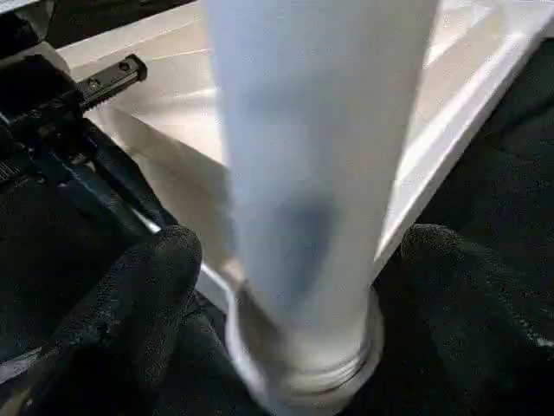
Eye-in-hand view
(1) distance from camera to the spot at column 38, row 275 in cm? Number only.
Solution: 23
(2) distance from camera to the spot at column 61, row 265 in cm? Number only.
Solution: 23
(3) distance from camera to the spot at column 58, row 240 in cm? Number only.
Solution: 25
